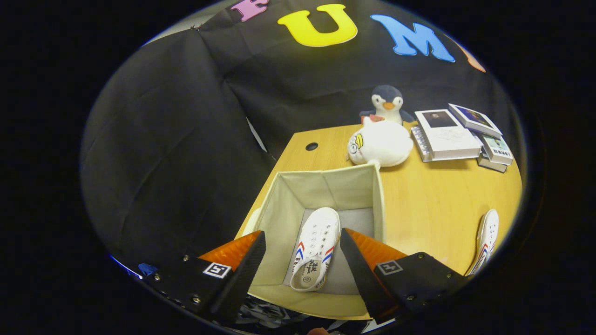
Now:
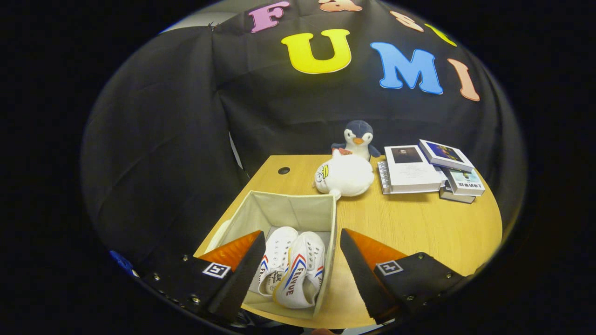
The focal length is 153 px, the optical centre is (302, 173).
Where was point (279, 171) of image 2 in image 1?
[307, 147]
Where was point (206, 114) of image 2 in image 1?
[218, 103]
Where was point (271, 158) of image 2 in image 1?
[295, 136]
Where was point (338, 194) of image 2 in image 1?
[378, 164]
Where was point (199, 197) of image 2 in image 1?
[226, 188]
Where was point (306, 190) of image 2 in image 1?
[340, 164]
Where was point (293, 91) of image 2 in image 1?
[305, 65]
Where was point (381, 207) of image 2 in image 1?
[424, 177]
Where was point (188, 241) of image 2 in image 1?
[221, 236]
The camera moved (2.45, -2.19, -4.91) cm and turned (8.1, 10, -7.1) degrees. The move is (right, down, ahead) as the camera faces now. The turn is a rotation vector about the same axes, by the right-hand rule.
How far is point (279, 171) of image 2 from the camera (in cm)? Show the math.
In image 1: (307, 147)
Lens distortion: small
Corrected for the turn = (307, 147) rotated by (-8.1, -10, 7.1) degrees = (282, 168)
Disparity in x = 282 − 279 = 3 px, too small to triangulate
Estimated depth ≈ 73.7 cm
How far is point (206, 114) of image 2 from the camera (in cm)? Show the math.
In image 1: (218, 103)
Lens distortion: too large to triangulate
Estimated depth ≈ 69.9 cm
